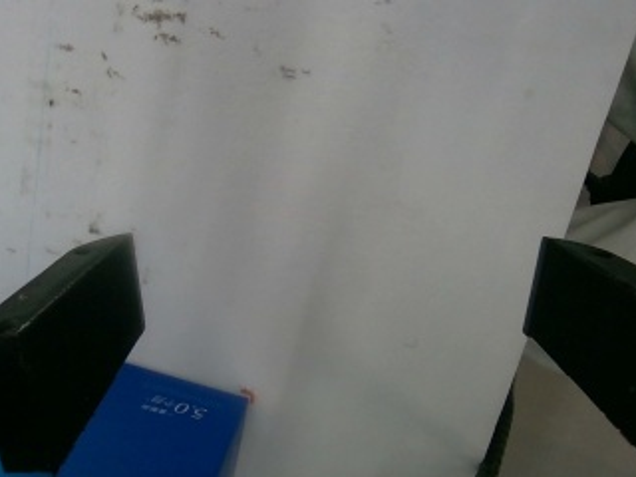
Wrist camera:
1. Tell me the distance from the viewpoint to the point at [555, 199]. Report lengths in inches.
9.2 inches.
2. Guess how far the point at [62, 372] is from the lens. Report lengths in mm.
67 millimeters.
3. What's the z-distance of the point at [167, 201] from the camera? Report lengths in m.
0.242 meters.
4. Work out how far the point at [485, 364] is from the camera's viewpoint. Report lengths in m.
0.251 meters.
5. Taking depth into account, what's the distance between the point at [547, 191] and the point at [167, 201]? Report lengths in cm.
20.6 centimeters.
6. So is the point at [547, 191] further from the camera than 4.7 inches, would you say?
Yes.
